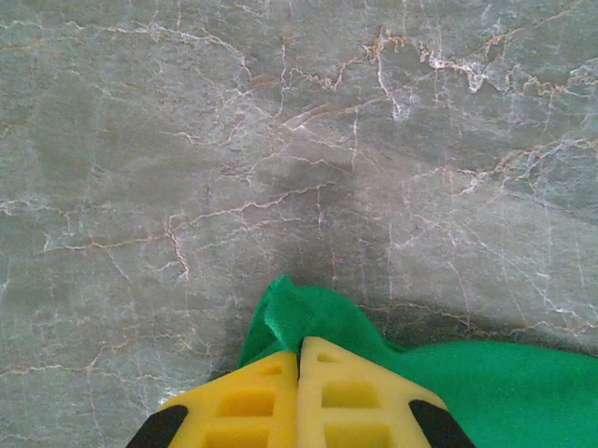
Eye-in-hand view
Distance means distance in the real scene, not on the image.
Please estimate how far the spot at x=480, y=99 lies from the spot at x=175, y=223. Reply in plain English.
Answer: Best guess: 4.2 inches.
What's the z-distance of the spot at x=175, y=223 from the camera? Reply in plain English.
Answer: The camera is 4.8 inches from the spot at x=175, y=223.
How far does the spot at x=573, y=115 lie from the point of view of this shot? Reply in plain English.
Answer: About 4.5 inches from the camera.
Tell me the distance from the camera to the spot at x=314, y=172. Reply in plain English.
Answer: About 4.7 inches from the camera.
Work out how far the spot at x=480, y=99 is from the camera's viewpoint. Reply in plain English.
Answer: I'd say 4.5 inches.
